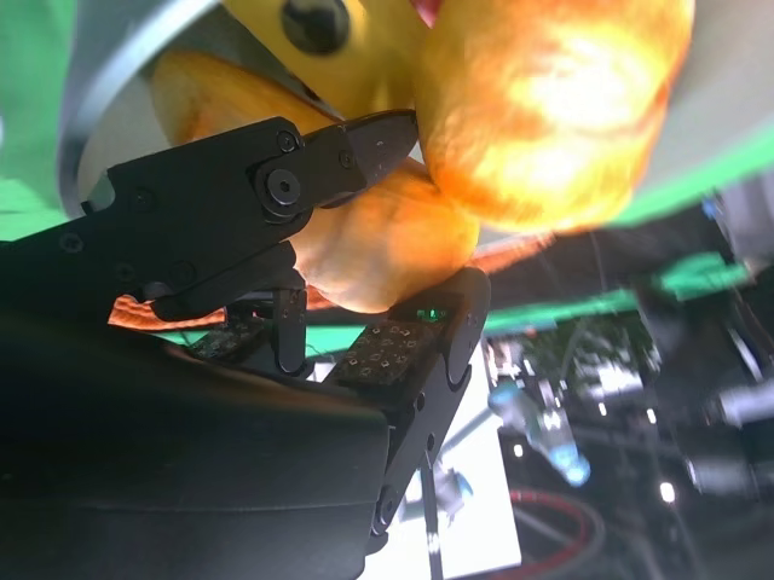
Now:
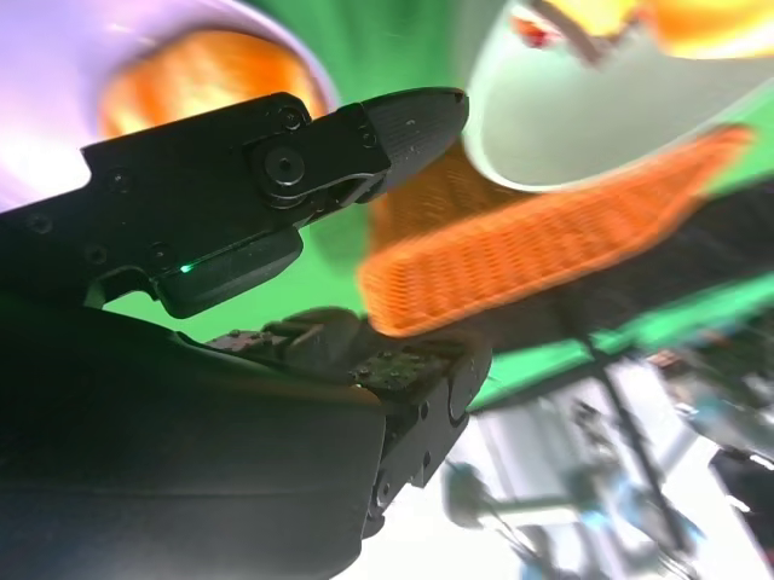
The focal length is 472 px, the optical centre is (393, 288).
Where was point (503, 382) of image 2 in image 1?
[323, 344]
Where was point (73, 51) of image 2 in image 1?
out of view
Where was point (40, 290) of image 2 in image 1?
on the gripper
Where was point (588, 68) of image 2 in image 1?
hidden
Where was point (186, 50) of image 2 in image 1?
out of view
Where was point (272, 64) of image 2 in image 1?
out of view
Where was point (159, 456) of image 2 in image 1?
on the gripper
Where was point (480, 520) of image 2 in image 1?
hidden
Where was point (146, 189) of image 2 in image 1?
on the gripper
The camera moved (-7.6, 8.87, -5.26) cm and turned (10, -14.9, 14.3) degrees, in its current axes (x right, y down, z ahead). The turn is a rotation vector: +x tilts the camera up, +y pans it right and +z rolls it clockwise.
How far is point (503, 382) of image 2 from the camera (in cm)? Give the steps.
Match in image 1: (323, 344)
Lens distortion: small
Corrected for the turn = (323, 344) rotated by (-10, 14.9, -14.3) degrees = (472, 431)
Parallax in y = 431 - 382 = 49 px
Pixels from centre = 431 - 288 = 143 px
Depth = (focal length × move down - pixels from centre × move ahead) / parallax = (472 × 8.87 - 143 × (-5.26)) / 49 = (4186.64 - (-752.18)) / 49 = 4938.82 / 49 = 100.8 cm
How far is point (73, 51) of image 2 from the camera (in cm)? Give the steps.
Match in image 1: out of view, so can't triangulate
Depth ≈ 19.9 cm
